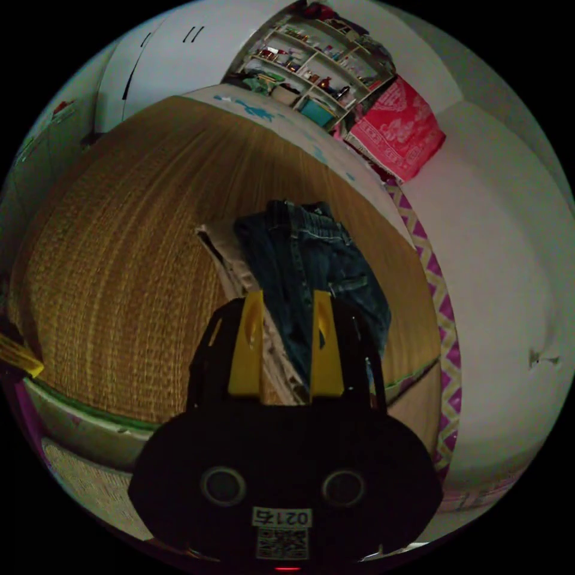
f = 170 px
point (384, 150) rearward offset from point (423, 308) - 1.2 ft.
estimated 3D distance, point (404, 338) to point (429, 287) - 3.7 ft.
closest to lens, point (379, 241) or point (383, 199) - Point (379, 241).
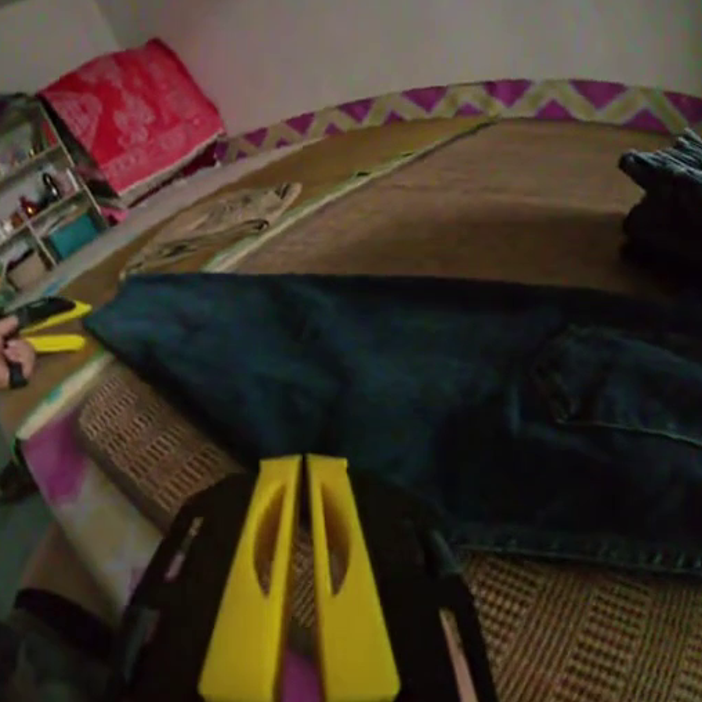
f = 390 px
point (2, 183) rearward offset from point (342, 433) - 5.7 ft.
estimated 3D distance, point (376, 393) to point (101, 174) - 9.5 ft.
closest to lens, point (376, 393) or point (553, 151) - Point (376, 393).
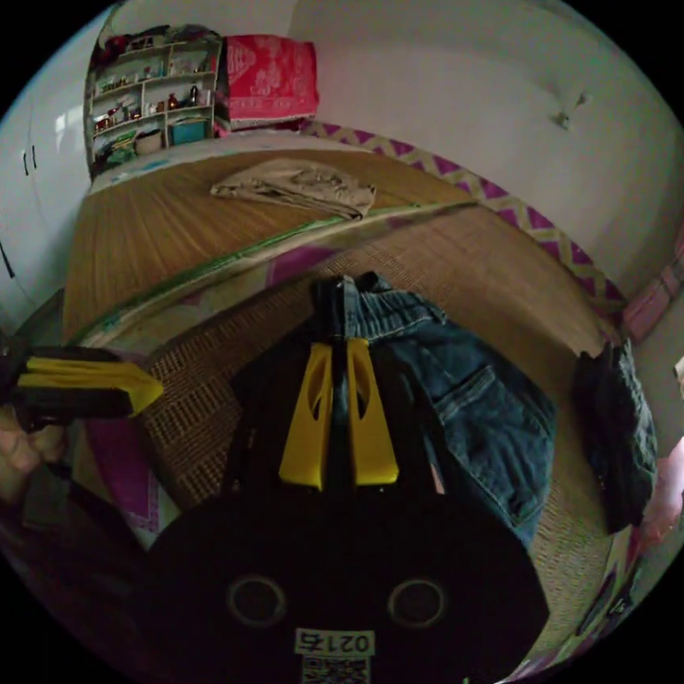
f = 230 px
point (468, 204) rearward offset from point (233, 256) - 2.6 ft.
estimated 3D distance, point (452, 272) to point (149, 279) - 2.5 ft.
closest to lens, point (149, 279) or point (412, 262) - Point (149, 279).
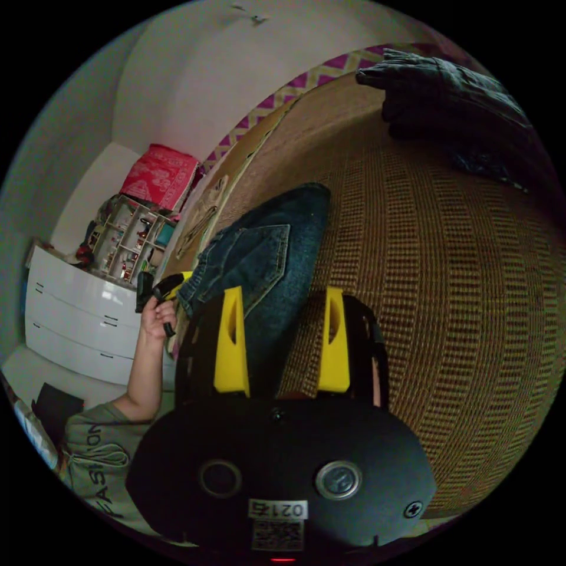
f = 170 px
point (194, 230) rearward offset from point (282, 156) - 0.9 ft.
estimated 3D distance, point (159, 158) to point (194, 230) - 8.4 ft.
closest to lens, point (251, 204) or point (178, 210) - Point (251, 204).
